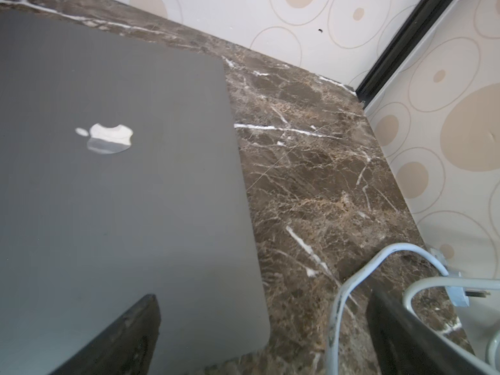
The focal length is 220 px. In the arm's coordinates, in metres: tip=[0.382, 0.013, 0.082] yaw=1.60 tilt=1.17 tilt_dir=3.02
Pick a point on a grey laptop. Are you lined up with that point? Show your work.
Grey laptop: at (100, 215)
Spot straight below the gripper: (235, 323)
Error right in the image ≈ -0.097 m
Error up in the image ≈ 0.051 m
Image right, in the arm's axes = (cos(yaw), sin(yaw)) = (cos(1.60), sin(1.60)) = (-0.029, 1.000)
Image up, in the arm's axes = (-sin(yaw), cos(yaw)) = (-1.000, -0.029)
Move = error right * image right + error up * image up = -0.097 * (-0.029, 1.000) + 0.051 * (-1.000, -0.029) = (-0.048, -0.098) m
New position = tip + move = (0.382, 0.013) + (-0.048, -0.098) = (0.334, -0.085) m
Distance to move = sqrt((-0.048)^2 + (-0.098)^2) = 0.109 m
Lined up (within 0.02 m)? 0.109 >= 0.02, so no
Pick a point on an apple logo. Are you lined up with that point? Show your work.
Apple logo: at (110, 140)
Spot straight below the gripper: (235, 323)
Error right in the image ≈ -0.114 m
Error up in the image ≈ 0.110 m
Image right, in the arm's axes = (cos(yaw), sin(yaw)) = (cos(1.60), sin(1.60)) = (-0.029, 1.000)
Image up, in the arm's axes = (-sin(yaw), cos(yaw)) = (-1.000, -0.029)
Move = error right * image right + error up * image up = -0.114 * (-0.029, 1.000) + 0.110 * (-1.000, -0.029) = (-0.107, -0.117) m
New position = tip + move = (0.382, 0.013) + (-0.107, -0.117) = (0.275, -0.104) m
Distance to move = sqrt((-0.107)^2 + (-0.117)^2) = 0.159 m
Lined up (within 0.02 m)? 0.159 >= 0.02, so no
